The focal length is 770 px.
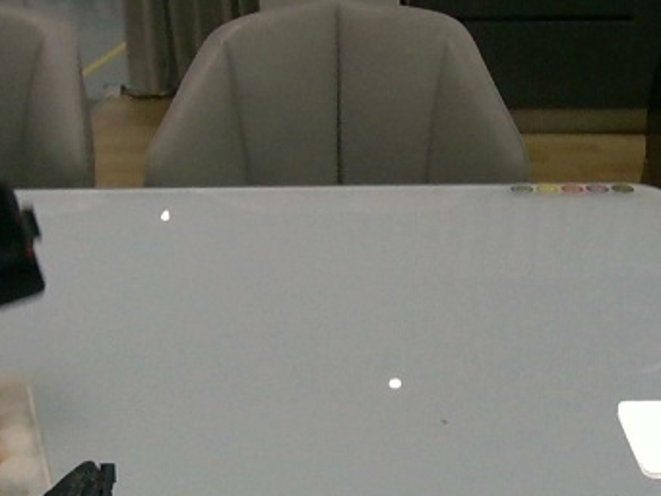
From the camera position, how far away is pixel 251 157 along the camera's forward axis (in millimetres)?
1001

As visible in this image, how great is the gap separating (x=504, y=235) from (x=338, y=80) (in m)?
0.327

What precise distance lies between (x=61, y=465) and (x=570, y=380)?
358mm

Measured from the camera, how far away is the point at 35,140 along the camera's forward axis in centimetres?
99.5

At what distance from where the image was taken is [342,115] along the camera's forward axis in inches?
39.03

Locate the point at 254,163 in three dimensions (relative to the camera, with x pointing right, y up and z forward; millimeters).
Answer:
(-97, 107, 1001)

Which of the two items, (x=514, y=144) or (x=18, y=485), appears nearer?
(x=18, y=485)

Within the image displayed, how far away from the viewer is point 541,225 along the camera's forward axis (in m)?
0.810

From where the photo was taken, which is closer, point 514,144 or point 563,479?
point 563,479

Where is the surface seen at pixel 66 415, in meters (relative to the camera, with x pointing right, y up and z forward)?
(-0.182, -0.116, 0.528)

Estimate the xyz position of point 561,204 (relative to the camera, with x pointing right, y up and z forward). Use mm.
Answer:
(254, 47, 854)

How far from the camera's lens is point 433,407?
0.532 m

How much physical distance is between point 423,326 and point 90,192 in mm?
478

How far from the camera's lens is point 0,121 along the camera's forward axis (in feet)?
3.408

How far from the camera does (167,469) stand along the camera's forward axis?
1.568 feet

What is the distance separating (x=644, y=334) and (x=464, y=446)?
21.2 cm

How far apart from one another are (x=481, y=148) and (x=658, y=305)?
356 mm

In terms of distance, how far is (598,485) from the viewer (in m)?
0.459

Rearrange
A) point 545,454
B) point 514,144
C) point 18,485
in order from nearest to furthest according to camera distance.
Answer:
point 18,485, point 545,454, point 514,144

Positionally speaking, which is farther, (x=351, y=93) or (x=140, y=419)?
(x=351, y=93)

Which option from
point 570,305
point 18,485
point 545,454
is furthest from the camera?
point 570,305

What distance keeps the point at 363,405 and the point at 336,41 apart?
587mm

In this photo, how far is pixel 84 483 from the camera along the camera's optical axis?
0.092 metres
